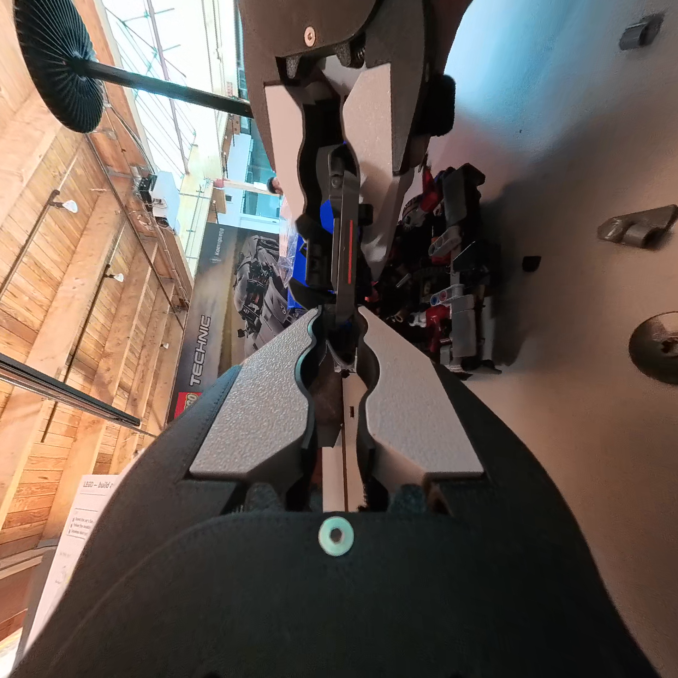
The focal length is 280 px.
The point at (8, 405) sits 2.657 metres from the camera.
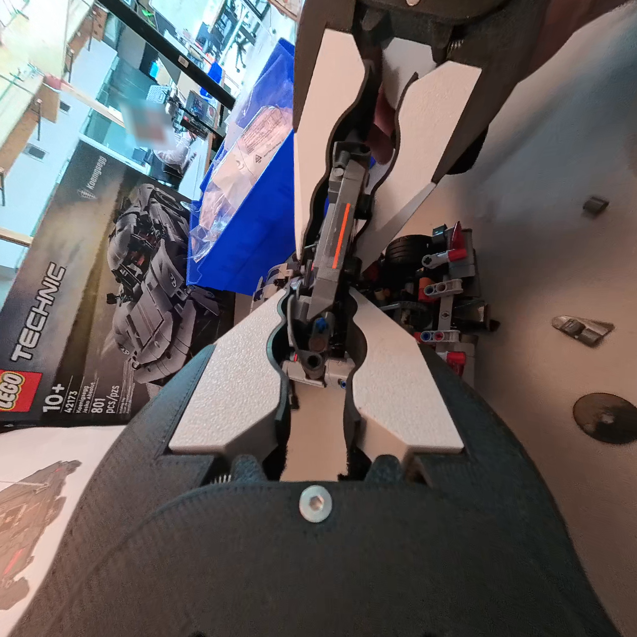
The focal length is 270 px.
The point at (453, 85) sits 0.107 metres from the camera.
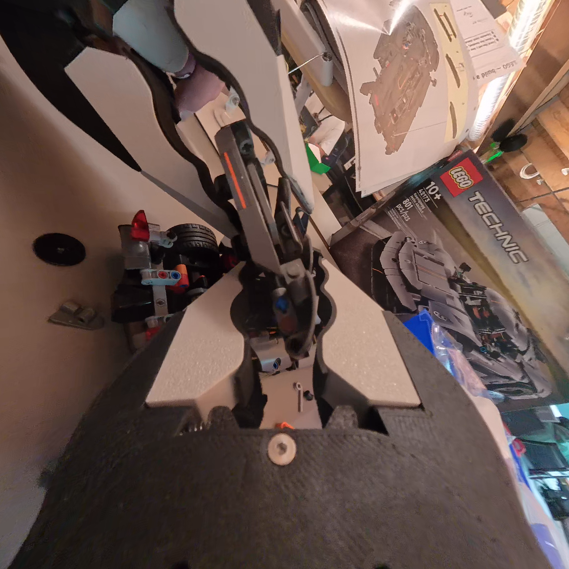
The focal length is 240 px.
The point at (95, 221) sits 0.177 metres from the camera.
